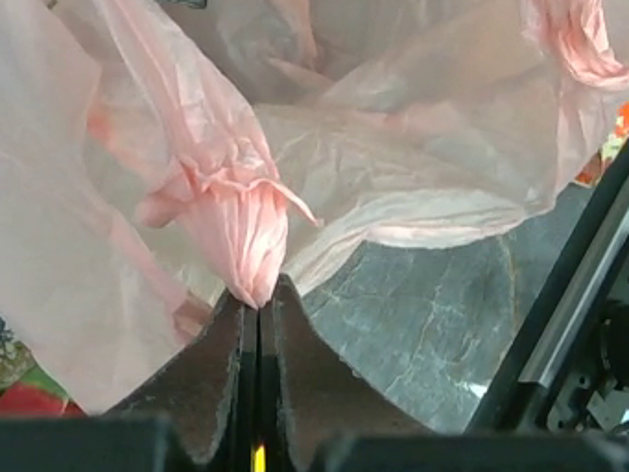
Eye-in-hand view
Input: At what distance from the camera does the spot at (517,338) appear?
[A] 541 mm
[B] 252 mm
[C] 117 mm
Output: A
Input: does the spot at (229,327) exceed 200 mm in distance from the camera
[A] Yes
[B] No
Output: B
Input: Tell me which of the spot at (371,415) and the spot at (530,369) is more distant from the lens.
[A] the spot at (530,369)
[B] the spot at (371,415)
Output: A
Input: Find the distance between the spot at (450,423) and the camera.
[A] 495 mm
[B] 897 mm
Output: A
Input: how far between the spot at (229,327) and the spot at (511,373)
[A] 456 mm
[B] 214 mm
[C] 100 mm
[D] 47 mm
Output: A
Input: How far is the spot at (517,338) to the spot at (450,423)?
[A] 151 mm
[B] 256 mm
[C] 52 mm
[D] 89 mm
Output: D
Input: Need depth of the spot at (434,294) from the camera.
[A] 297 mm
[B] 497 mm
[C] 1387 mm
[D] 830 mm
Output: B
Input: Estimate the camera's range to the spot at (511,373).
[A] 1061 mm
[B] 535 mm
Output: B
